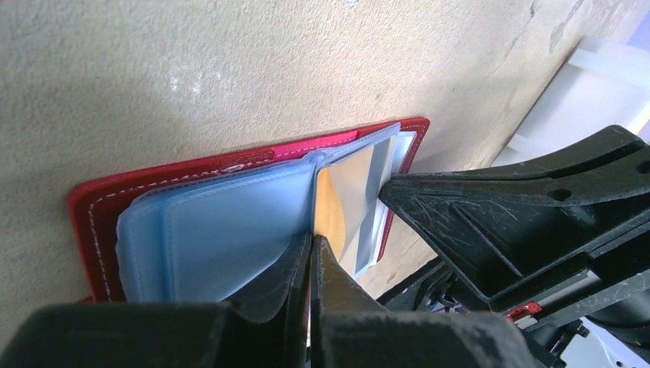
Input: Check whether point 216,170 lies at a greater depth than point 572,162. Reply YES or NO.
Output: NO
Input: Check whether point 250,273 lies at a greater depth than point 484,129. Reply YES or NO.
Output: NO
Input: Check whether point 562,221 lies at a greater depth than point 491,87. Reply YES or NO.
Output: NO
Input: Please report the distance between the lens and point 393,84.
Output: 145 mm
